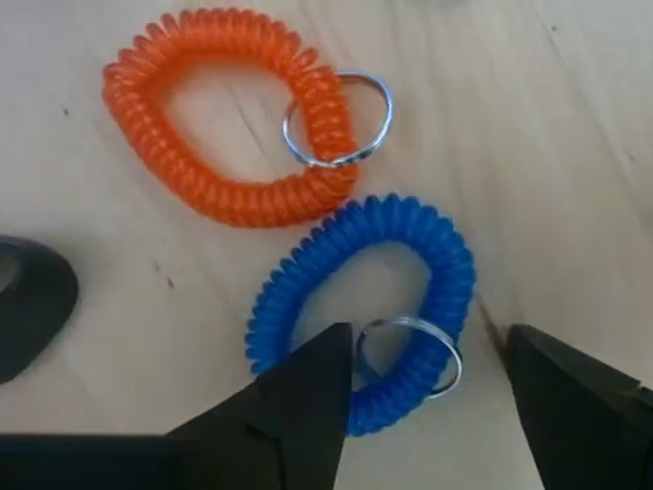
**Of the blue coil at (365,224) or the orange coil at (215,35), which one would someone be wrong to call the one on the right in this photo?**
the orange coil

**If the blue coil at (365,224) were moved halfway toward the orange coil at (215,35), would it then be left of the orange coil at (215,35) in the camera's view?**
no

